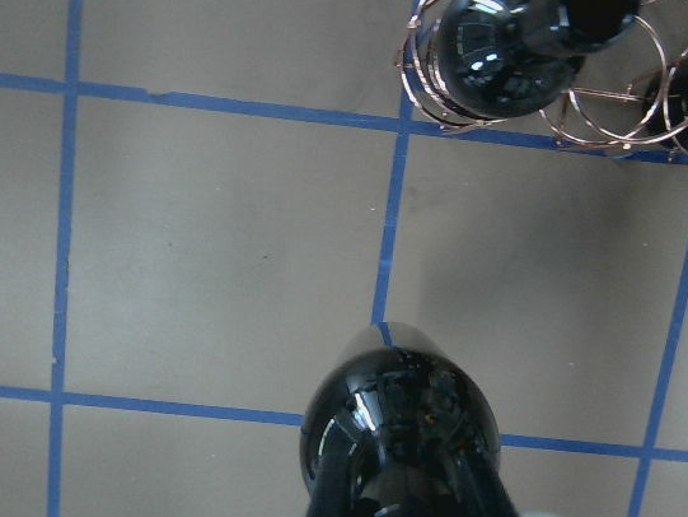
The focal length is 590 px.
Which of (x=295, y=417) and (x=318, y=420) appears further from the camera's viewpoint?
(x=295, y=417)

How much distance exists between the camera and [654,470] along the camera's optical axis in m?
0.484

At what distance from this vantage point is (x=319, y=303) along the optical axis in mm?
463

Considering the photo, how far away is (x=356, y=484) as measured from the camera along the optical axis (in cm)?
13.8

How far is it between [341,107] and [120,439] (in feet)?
1.049

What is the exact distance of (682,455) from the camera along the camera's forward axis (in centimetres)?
48.2

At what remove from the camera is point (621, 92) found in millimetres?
432

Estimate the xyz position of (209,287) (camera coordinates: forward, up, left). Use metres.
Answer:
(0.461, -0.022, 0.105)

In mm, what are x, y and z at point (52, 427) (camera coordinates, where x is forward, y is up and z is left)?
(482, -137, 236)

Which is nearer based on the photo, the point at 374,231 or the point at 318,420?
the point at 318,420

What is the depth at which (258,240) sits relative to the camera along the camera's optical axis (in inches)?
17.90

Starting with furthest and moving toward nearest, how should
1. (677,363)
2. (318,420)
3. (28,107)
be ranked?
(677,363), (28,107), (318,420)

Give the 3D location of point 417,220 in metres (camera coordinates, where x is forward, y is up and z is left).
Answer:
(0.451, 0.029, -0.057)

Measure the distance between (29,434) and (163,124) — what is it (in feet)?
0.902

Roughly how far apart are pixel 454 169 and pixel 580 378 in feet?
0.655

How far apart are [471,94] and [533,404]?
291mm

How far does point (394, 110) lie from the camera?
1.436 ft

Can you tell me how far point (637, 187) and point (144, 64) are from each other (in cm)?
38.1

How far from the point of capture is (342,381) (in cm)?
21.1

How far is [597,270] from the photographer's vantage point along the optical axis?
45.6cm

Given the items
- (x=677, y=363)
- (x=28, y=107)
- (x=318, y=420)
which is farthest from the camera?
(x=677, y=363)

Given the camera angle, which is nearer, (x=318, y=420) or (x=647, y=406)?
(x=318, y=420)

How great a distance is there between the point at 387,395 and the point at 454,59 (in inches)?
6.58
